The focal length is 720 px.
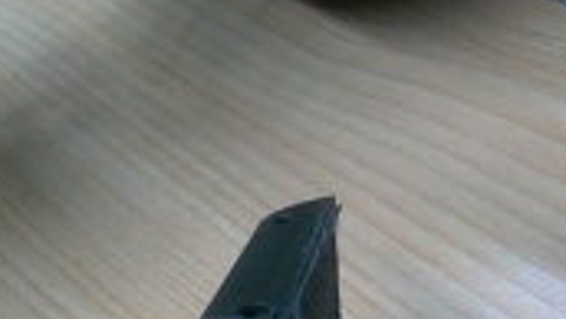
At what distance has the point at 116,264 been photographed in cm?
18.7

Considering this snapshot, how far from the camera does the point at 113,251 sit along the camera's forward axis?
0.190m

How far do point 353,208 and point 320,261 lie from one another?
84 mm

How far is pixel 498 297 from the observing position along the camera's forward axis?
14.4cm

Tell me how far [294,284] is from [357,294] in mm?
81

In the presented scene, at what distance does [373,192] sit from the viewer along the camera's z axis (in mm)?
174

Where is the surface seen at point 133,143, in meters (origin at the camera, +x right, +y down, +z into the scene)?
(-0.041, -0.004, 0.216)

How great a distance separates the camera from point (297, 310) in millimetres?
76

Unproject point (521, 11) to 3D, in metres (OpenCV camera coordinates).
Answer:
(0.068, -0.042, 0.199)

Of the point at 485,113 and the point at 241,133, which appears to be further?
the point at 241,133

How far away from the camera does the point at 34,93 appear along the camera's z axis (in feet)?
0.811

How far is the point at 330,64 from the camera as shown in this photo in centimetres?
21.1

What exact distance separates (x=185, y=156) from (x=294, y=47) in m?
0.047

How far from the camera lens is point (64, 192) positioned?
0.211 m

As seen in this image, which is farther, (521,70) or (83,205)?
(83,205)

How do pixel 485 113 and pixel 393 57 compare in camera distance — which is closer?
pixel 485 113

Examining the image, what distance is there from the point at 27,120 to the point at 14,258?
5.4 cm

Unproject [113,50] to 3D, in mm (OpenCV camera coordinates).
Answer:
(-53, -34, 249)

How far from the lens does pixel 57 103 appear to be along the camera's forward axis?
240mm

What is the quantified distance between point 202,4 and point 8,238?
97 millimetres
